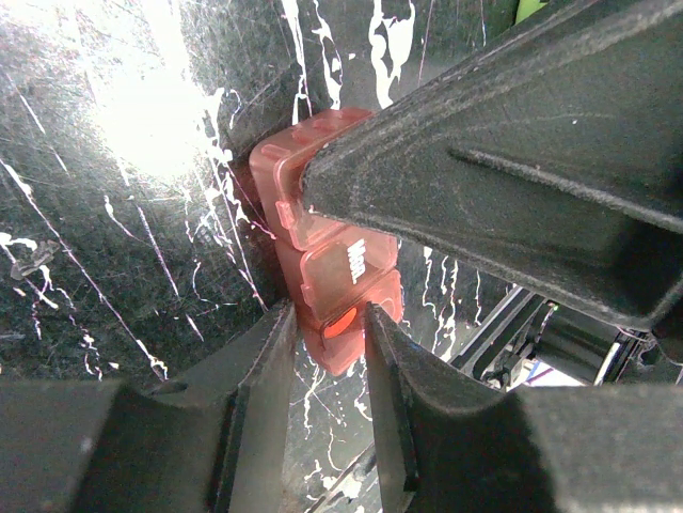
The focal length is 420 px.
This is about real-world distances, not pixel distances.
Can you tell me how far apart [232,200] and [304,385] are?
9.3 cm

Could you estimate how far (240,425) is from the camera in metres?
0.069

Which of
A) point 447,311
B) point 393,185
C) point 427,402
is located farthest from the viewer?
point 447,311

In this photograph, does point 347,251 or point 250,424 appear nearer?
point 250,424

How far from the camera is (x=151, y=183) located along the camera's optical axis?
0.104 meters

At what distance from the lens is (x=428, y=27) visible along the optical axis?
149mm

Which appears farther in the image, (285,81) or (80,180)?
(285,81)

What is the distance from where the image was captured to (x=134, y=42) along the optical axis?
0.090 m

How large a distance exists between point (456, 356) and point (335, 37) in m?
0.223

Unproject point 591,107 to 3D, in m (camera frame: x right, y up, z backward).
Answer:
(0.048, 0.028, -0.076)

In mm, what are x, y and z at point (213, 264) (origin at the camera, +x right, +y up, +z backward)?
(-36, -1, -125)

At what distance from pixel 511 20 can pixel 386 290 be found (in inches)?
5.28

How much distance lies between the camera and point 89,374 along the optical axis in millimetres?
111

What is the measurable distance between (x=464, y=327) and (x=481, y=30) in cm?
17.5

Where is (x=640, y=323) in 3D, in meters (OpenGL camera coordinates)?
(0.065, -0.013, -0.088)

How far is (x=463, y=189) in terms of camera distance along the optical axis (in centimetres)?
9.1

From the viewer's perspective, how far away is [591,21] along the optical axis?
6.8 centimetres

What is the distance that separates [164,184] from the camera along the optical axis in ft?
0.349

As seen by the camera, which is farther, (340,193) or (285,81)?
(285,81)

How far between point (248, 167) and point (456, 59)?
0.102 m

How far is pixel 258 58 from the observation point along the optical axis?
0.364 feet

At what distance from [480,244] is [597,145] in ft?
0.099

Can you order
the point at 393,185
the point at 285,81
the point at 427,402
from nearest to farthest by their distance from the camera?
the point at 427,402 → the point at 393,185 → the point at 285,81
